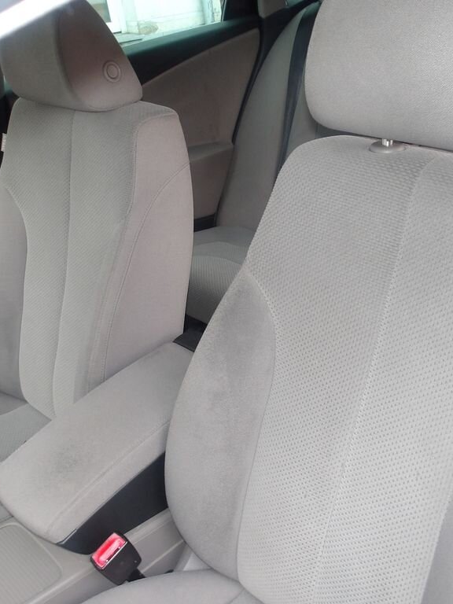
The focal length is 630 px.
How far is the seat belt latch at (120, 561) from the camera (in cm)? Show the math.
Edges: (104, 539), (143, 578)
Actual size ≈ 7.6 cm
Size in the image = √((143 − 104)² + (578 − 539)²) = 55 px
Distance from the camera = focal length × actual size / size in the image = 630 × 7.6 / 55 = 87.1 cm
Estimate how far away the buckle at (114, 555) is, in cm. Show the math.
Edges: (105, 540), (143, 578)
Actual size ≈ 7.6 cm
Size in the image = √((143 − 105)² + (578 − 540)²) = 54 px
Distance from the camera = focal length × actual size / size in the image = 630 × 7.6 / 54 = 88.7 cm
